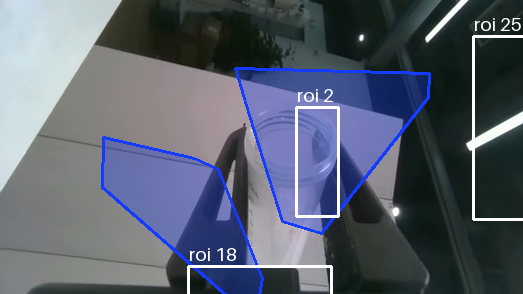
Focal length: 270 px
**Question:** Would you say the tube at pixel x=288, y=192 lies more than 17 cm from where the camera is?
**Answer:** no

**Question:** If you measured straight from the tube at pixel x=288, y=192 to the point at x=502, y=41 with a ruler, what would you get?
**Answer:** Straight line: 331 cm.

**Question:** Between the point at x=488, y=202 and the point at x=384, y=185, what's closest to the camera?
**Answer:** The point at x=384, y=185 is closest.

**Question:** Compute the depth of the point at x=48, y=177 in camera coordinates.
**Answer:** Roughly 92 cm from the viewpoint.

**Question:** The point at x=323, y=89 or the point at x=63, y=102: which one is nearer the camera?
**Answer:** Pretty sure it's the point at x=63, y=102.

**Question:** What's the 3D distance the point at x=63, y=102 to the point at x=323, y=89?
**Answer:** Looks like 316 cm.

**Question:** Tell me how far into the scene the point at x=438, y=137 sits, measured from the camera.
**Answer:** Depth: 275 cm.

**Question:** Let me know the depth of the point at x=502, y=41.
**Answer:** 238 cm, roughly.

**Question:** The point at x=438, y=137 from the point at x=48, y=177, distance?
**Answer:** 320 cm

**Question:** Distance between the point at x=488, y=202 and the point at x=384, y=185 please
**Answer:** About 162 cm, straight-line.

